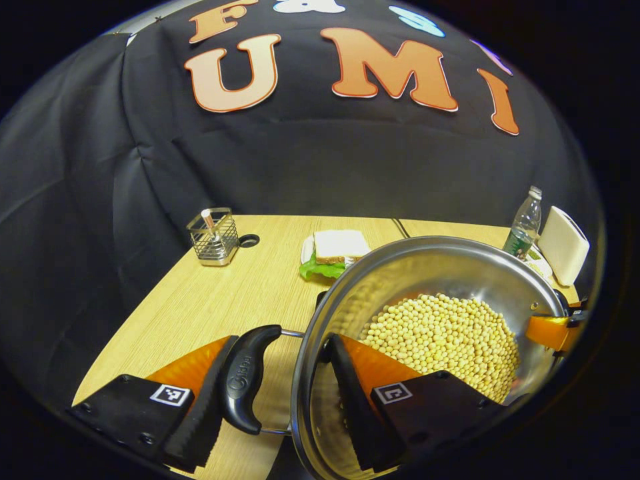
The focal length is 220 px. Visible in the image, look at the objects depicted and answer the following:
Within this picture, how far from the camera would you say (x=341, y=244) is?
1.384 feet

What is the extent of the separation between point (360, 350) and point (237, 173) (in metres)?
0.610

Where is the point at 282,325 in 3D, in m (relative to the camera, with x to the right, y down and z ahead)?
(-0.051, 0.145, 0.290)

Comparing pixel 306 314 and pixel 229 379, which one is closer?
pixel 229 379

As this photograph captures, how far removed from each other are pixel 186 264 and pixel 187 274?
4.3cm

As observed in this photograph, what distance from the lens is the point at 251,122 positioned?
0.465 m

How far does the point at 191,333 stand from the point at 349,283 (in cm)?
26.9

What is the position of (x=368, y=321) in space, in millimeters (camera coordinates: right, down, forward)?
(51, 90, 196)

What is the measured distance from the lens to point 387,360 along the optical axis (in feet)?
0.336

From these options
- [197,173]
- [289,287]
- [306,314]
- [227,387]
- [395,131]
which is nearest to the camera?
[227,387]

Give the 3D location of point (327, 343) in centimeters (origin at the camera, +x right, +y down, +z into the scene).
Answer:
(0.8, 8.0, 13.1)

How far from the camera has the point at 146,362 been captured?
184 millimetres

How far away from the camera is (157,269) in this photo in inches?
22.99

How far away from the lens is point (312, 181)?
0.575 m

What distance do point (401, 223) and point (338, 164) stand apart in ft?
0.845

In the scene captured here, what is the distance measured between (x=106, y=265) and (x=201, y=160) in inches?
19.04

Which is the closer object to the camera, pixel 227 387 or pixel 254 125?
pixel 227 387

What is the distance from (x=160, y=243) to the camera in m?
0.597

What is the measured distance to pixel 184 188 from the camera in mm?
583

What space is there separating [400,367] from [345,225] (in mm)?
509

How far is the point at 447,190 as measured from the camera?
532 millimetres

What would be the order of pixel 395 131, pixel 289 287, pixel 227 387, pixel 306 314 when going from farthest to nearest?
pixel 395 131 > pixel 289 287 > pixel 306 314 > pixel 227 387

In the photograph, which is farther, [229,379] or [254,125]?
[254,125]
